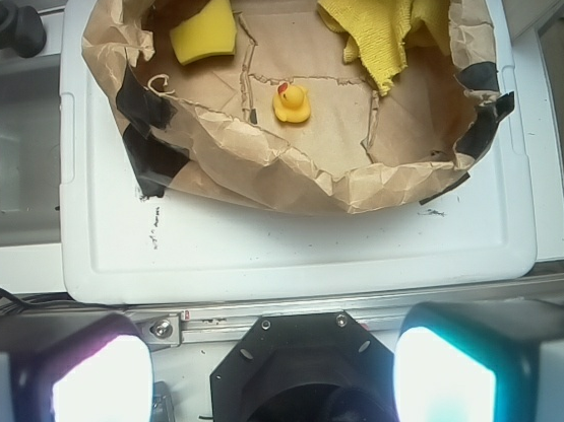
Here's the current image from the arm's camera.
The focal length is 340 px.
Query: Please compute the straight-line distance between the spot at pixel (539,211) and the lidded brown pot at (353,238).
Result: can't see any lidded brown pot
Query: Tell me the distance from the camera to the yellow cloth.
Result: about 26.9cm
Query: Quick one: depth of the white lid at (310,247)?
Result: about 27.8cm
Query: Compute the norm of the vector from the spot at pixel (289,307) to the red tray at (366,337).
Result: no red tray in this image
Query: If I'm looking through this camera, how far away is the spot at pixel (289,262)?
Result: about 27.6cm
